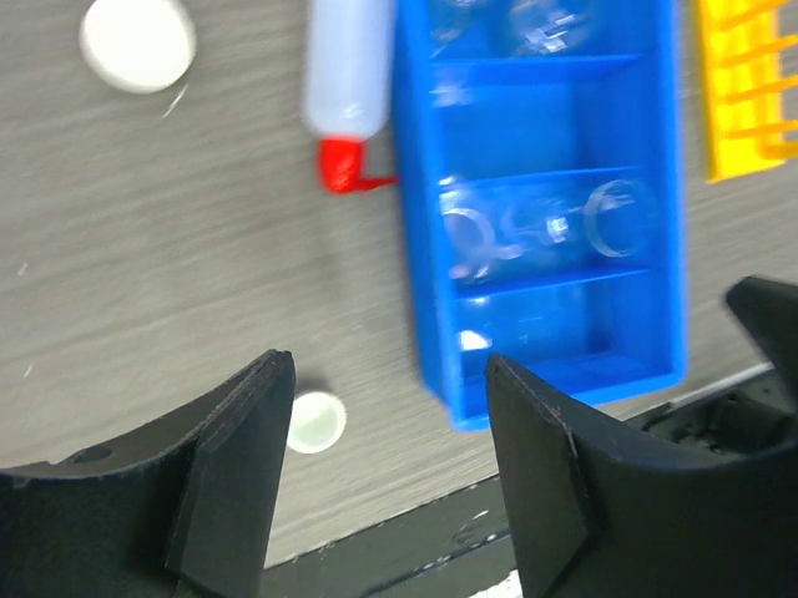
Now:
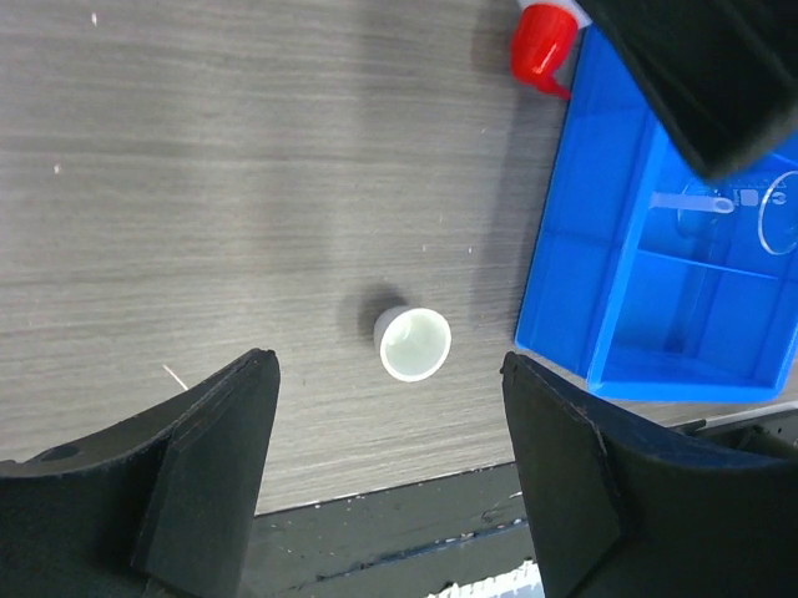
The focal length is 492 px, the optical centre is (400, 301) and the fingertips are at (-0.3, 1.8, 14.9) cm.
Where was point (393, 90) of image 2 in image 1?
[246, 233]
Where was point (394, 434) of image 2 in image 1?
[342, 488]
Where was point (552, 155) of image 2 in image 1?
[399, 230]
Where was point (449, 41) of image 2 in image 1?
[278, 180]
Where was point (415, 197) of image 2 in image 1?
[291, 304]
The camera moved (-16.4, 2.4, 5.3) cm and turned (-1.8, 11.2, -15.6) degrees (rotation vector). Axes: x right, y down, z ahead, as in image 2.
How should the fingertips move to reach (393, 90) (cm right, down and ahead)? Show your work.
In image 1: (246, 233)
Lens distortion: small
With the camera's turn undone = (246, 233) rotated by (1.8, -11.2, 15.6) degrees = (161, 155)
Disparity in x = 161 - 393 = -232 px
Pixels from centre = 161 - 400 = -239 px
Depth = (focal length × move right - pixels from centre × move ahead) / disparity = (492 × (-16.4) - (-239) × 5.3) / (-232) = (-8068.8 - (-1266.7)) / (-232) = -6802.1 / (-232) = 29.3 cm
Right of the camera = (x - centre x) × depth / focal length = (393 - 400) × 29.3 / 492 = -0.4 cm
Down from the camera = (y - centre y) × depth / focal length = (90 - 301) × 29.3 / 492 = -12.6 cm
From the fingertips = (right, down, depth) - fingertips = (-0.4, -12.6, 29.3) - (-0.3, 1.8, 14.9) = (-0.1, -14.4, 14.4) cm
Would closing now pinch that exact spot? no
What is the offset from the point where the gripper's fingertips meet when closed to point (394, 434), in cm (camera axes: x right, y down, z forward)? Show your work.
In image 1: (342, 488)
Lens distortion: small
With the camera's turn undone = (342, 488) rotated by (1.8, -11.2, 15.6) degrees = (194, 443)
Disparity in x = 194 - 394 = -200 px
Pixels from centre = 194 - 400 = -206 px
Depth = (focal length × move right - pixels from centre × move ahead) / disparity = (492 × (-16.4) - (-206) × 5.3) / (-200) = (-8068.8 - (-1091.8)) / (-200) = -6977 / (-200) = 34.9 cm
Right of the camera = (x - centre x) × depth / focal length = (394 - 400) × 34.9 / 492 = -0.4 cm
Down from the camera = (y - centre y) × depth / focal length = (434 - 301) × 34.9 / 492 = 9.4 cm
From the fingertips = (right, down, depth) - fingertips = (-0.4, 9.4, 34.9) - (-0.3, 1.8, 14.9) = (-0.1, 7.6, 20.0) cm
Would closing now pinch that exact spot? no
